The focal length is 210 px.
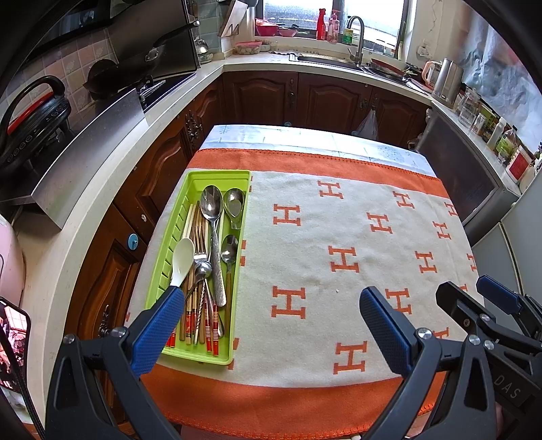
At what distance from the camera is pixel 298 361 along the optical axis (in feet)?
0.75

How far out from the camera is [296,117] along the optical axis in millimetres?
944

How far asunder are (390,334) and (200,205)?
330 millimetres

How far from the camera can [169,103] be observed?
1.475 ft

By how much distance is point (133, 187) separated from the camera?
38.2 cm

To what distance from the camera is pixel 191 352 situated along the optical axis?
226 mm

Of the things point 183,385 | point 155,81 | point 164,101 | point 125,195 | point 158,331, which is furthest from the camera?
point 155,81

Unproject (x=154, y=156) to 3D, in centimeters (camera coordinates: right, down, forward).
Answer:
(-28.9, -18.5, 44.3)

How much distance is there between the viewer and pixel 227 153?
0.45 meters

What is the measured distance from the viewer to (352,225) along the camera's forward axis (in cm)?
34.7

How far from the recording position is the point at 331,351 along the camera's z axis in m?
0.23

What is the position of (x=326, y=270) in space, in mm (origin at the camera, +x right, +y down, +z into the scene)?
(85, 60, 301)

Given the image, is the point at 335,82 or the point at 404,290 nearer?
the point at 404,290

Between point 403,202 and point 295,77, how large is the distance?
0.77m

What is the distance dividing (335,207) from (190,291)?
0.931ft

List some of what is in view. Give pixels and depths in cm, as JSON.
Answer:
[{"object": "lime green tray", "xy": [159, 264], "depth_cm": 25.7}, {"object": "white spoon", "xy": [182, 251], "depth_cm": 28.5}]

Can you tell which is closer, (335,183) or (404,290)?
(404,290)

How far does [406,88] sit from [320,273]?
1082mm
